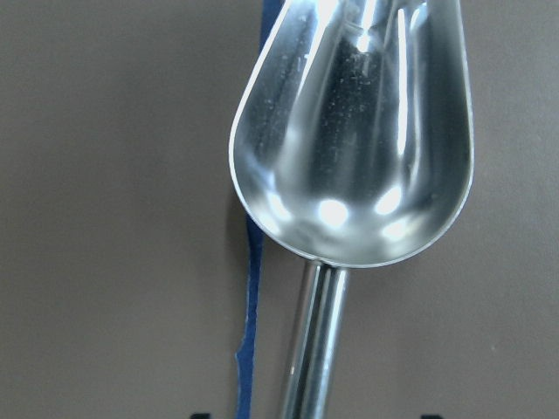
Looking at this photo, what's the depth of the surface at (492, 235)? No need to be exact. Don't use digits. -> Twenty centimetres
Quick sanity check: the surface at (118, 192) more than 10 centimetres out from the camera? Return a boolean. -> True
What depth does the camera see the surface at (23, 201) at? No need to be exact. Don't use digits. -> Twenty-one centimetres
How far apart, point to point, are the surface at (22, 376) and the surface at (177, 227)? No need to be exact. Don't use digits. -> Eleven centimetres
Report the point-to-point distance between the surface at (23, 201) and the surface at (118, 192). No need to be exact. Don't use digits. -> Five centimetres
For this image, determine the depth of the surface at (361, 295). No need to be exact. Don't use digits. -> Twenty centimetres
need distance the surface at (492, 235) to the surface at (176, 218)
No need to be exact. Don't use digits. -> Sixteen centimetres
